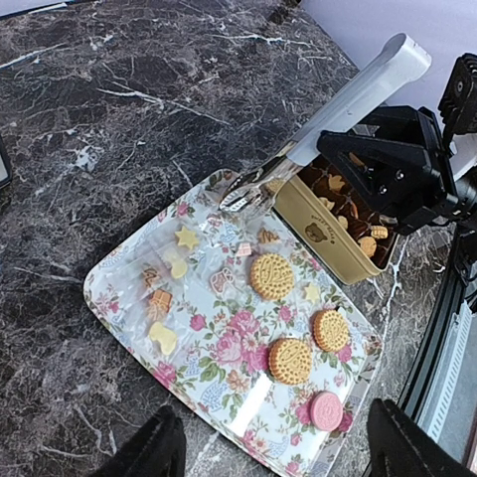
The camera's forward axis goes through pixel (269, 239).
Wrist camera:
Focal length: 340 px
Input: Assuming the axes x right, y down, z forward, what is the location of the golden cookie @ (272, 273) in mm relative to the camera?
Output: [3, 35, 346]
